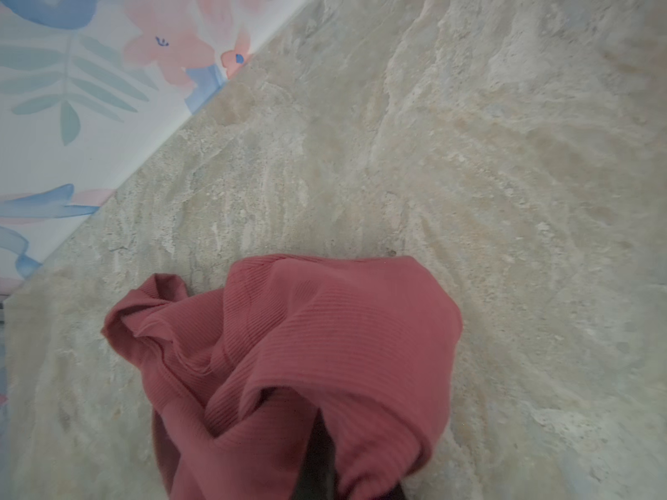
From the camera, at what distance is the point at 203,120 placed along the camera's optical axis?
285mm

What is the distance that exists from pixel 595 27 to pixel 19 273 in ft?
1.96

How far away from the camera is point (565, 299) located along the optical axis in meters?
0.14

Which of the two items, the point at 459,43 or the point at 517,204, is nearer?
the point at 517,204

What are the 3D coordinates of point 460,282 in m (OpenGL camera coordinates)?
(0.073, -0.018, -0.158)

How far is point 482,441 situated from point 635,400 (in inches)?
2.71

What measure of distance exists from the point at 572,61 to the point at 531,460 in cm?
20.4

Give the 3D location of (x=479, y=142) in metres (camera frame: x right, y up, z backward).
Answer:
(0.090, 0.062, -0.170)

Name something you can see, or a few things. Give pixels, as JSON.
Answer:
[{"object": "cloth", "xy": [323, 320]}]

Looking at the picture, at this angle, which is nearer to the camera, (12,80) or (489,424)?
(489,424)

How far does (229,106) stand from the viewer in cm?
27.3

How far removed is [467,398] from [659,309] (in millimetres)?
95

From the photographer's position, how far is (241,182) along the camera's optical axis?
0.24m

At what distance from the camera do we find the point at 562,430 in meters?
0.13

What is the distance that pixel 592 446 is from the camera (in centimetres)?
12.1

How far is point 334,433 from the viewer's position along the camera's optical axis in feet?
0.25

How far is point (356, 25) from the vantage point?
0.754ft

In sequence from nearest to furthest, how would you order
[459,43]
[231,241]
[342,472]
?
[342,472] < [459,43] < [231,241]
